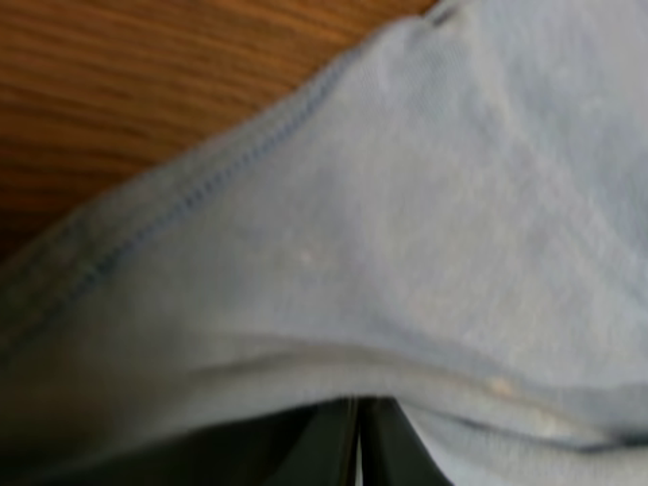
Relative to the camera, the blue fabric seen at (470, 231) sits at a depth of 4.8 inches.
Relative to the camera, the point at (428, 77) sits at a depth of 4.6 inches.
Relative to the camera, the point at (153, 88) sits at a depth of 3.7 inches.
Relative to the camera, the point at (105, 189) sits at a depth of 3.6 inches.
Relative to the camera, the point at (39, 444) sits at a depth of 3.4 inches.
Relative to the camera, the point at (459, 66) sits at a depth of 4.7 inches.
